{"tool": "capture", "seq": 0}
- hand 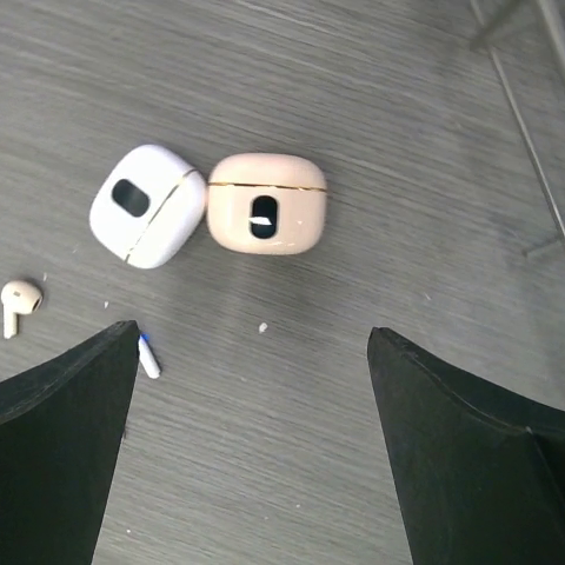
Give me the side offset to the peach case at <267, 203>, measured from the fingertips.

0.6 cm right

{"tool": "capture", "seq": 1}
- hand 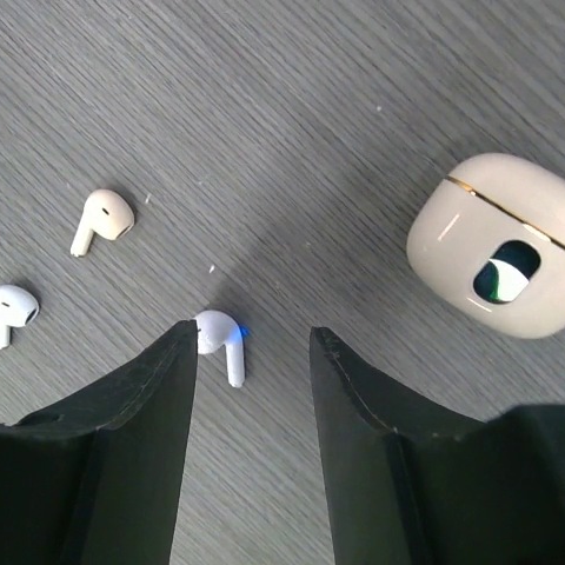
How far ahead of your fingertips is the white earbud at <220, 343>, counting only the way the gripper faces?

about 0.7 cm

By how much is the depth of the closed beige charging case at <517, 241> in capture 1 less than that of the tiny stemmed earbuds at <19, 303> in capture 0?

10.3 cm

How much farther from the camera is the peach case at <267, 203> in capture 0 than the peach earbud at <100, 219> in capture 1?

3.9 cm

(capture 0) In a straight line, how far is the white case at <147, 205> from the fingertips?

about 8.7 cm

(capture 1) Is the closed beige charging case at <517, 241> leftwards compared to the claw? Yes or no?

no

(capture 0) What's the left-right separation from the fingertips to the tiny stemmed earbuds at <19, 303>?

11.5 cm left

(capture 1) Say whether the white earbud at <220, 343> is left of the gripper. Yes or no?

yes

